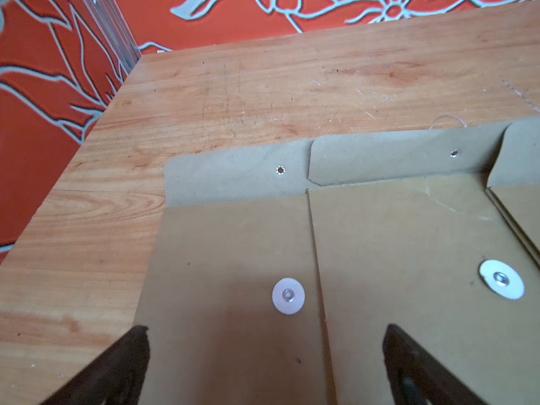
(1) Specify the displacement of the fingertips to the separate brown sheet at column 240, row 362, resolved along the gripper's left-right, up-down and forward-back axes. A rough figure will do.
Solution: 1 inch left / 3 inches down / 1 inch forward
